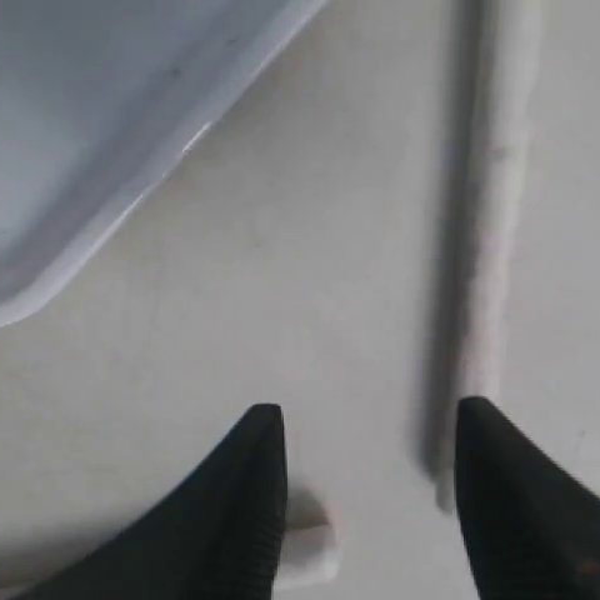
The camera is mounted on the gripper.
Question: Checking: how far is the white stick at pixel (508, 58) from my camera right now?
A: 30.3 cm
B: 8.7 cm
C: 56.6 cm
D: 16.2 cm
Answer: D

